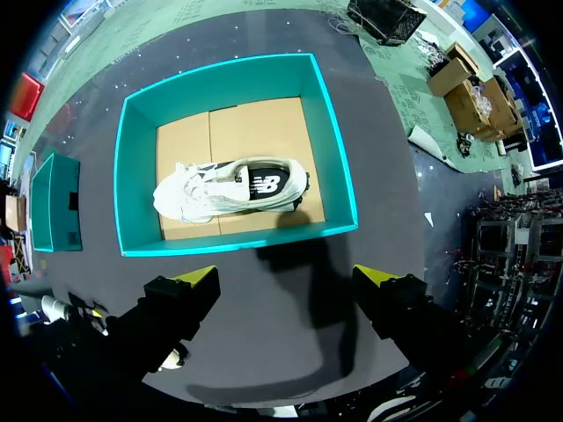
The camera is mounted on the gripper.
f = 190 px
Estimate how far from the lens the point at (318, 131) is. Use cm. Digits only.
31.3
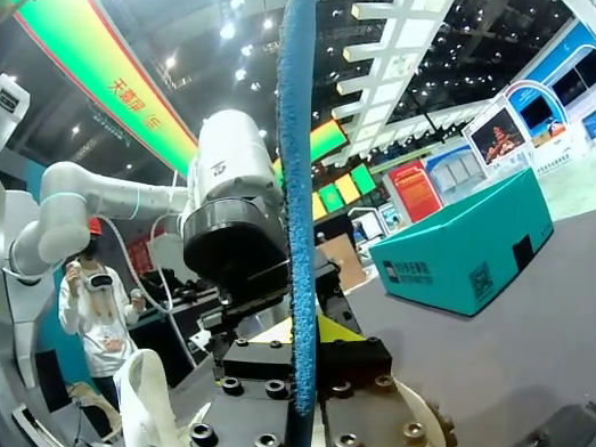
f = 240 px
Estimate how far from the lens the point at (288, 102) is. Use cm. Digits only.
6.7
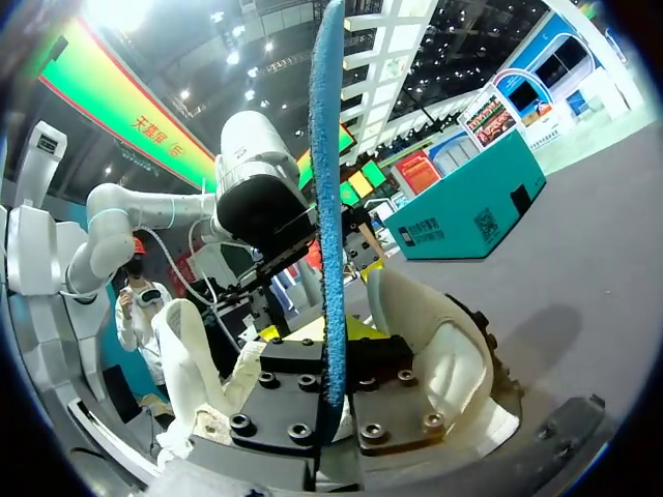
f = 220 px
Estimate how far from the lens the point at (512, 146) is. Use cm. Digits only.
30.9
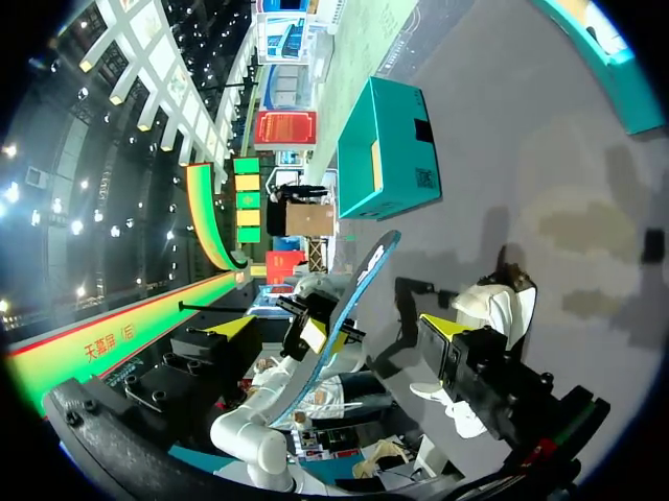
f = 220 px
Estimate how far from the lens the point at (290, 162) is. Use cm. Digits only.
737.3
